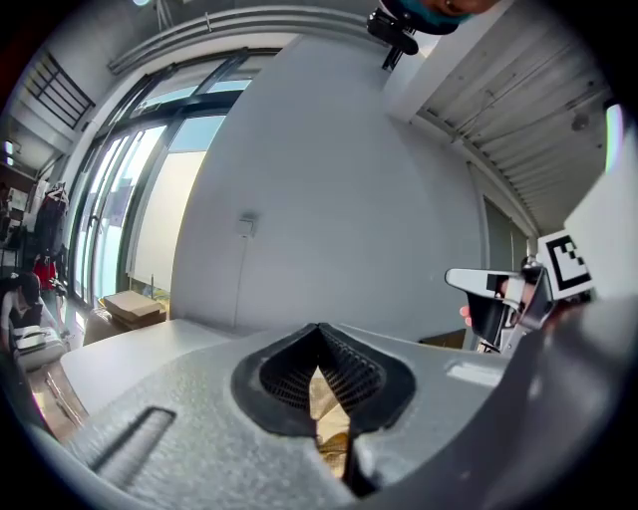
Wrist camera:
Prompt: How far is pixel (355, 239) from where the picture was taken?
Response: 77.5 centimeters

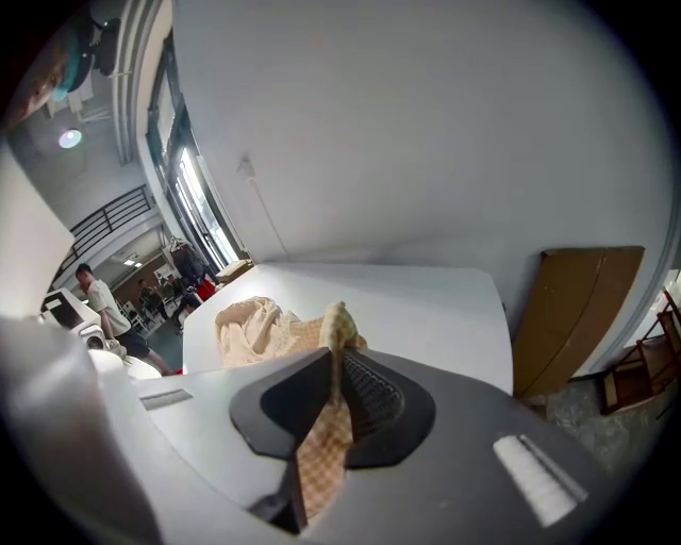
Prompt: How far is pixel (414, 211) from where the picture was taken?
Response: 44.6 centimeters

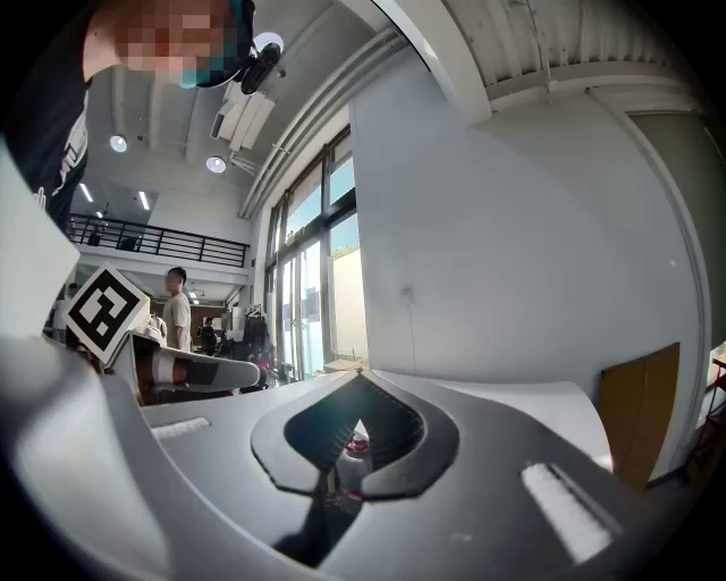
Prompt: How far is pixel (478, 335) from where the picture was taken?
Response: 81.3 centimeters

